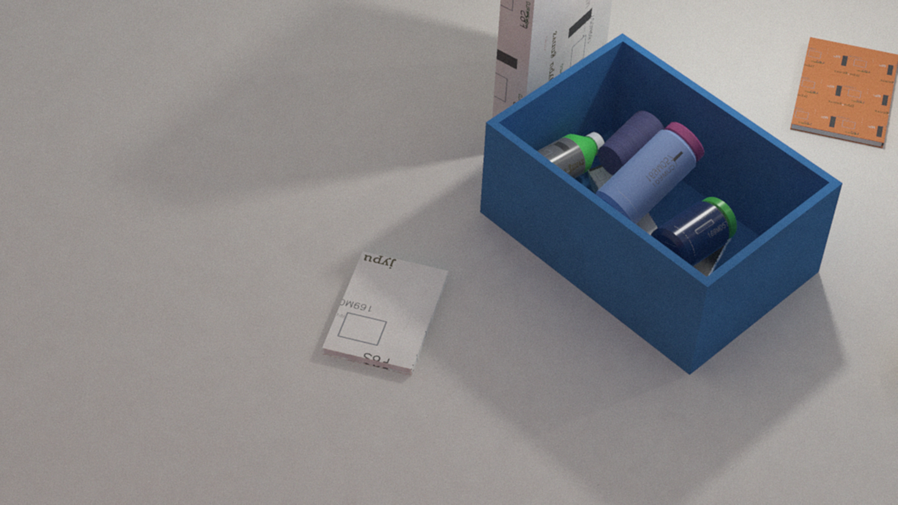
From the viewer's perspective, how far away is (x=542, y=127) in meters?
2.560

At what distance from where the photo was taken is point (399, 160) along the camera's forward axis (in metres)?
2.656

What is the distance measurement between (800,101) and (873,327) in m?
0.414

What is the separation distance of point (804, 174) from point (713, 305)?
9.28 inches

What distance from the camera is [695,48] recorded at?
111.54 inches

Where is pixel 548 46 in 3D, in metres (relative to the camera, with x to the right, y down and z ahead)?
(0.134, -0.279, 2.588)

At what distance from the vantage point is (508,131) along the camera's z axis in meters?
2.459

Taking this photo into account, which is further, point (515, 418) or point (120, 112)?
point (120, 112)

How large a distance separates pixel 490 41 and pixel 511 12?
0.306 metres

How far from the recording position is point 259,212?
258.1 centimetres

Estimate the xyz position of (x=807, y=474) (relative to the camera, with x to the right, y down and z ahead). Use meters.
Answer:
(0.435, 0.270, 2.321)

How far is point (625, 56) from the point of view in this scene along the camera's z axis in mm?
2596

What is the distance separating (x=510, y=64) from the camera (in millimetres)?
2587

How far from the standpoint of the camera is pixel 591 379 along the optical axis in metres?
2.408

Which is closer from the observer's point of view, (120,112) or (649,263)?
(649,263)

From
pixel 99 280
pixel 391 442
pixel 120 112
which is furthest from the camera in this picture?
pixel 120 112

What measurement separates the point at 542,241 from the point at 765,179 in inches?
11.93
